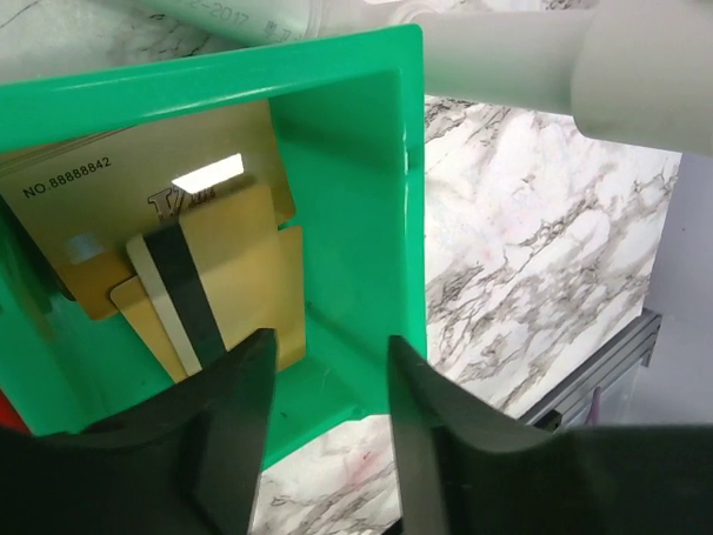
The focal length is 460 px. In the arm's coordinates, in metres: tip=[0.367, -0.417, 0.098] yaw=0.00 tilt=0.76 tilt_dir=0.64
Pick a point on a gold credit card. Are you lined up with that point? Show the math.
Gold credit card: at (82, 194)
Where the gripper would land if lowered vertically: (248, 286)
Gap right in the picture ≈ -0.051 m
Gap up in the picture ≈ 0.048 m
Picture right, in the arm's axes = (cos(yaw), sin(yaw)) = (cos(0.00), sin(0.00)) = (1.000, 0.000)
Picture up, in the arm's axes = (-sin(yaw), cos(yaw)) = (0.000, 1.000)
Move = gap right × picture right + gap up × picture up = -0.051 × (1.000, 0.000) + 0.048 × (0.000, 1.000) = (-0.051, 0.048) m
Goal = tip + move = (0.367, -0.417) + (-0.051, 0.048) = (0.316, -0.369) m
Distance to move = √((-0.051)² + 0.048²) = 0.070 m
Lined up (within 0.02 m)? 0.070 ≥ 0.02, so no
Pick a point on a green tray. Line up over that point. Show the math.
Green tray: at (345, 94)
Where the gripper would land if lowered vertically: (248, 286)
Gap right in the picture ≈ 0.019 m
Gap up in the picture ≈ 0.074 m
Picture right, in the arm's axes = (cos(yaw), sin(yaw)) = (cos(0.00), sin(0.00)) = (1.000, 0.000)
Picture up, in the arm's axes = (-sin(yaw), cos(yaw)) = (0.000, 1.000)
Move = gap right × picture right + gap up × picture up = 0.019 × (1.000, 0.000) + 0.074 × (0.000, 1.000) = (0.019, 0.074) m
Goal = tip + move = (0.367, -0.417) + (0.019, 0.074) = (0.386, -0.343) m
Distance to move = √(0.019² + 0.074²) = 0.076 m
Lined up before the move (within 0.02 m)? 0.076 ≥ 0.02, so no
